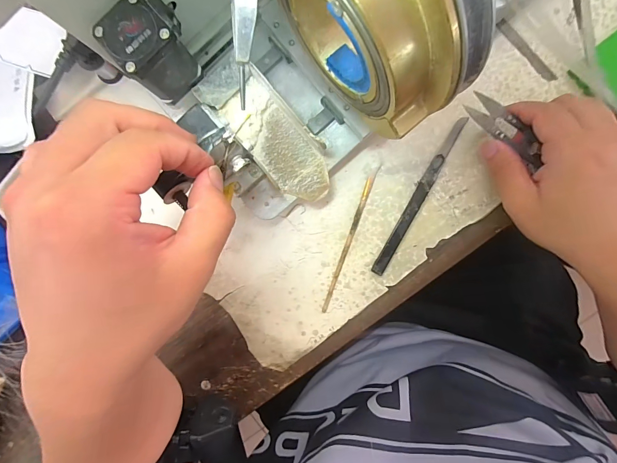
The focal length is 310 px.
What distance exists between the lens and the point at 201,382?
0.33 m

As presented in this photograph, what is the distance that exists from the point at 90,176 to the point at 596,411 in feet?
1.41

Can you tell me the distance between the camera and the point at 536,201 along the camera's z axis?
0.25 metres

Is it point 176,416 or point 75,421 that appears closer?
point 75,421

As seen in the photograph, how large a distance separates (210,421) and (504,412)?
0.769 ft

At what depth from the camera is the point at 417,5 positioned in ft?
0.40

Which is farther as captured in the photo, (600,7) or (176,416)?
(600,7)

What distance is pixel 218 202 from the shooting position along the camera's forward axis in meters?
0.16

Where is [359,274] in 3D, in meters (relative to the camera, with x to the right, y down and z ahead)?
(0.050, 0.043, 0.313)

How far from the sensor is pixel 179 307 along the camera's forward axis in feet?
0.48

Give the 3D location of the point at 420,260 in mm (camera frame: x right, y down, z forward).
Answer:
(109, 28, 311)

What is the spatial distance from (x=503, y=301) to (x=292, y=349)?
23.9 centimetres

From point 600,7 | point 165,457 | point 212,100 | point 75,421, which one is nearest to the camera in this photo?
point 75,421

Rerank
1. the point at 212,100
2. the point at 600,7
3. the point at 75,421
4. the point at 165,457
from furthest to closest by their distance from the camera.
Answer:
the point at 600,7, the point at 212,100, the point at 165,457, the point at 75,421

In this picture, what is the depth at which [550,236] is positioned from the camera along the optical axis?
25.5 centimetres

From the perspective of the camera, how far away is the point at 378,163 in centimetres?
30.4

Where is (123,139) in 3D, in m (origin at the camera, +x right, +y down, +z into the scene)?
(-0.079, -0.039, 0.131)

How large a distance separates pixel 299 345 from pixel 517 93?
32.0 cm

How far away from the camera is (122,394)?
0.502 feet

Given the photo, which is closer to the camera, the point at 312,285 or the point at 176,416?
the point at 176,416

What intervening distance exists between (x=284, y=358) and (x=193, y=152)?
23.9cm

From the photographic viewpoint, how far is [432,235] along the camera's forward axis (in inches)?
12.19
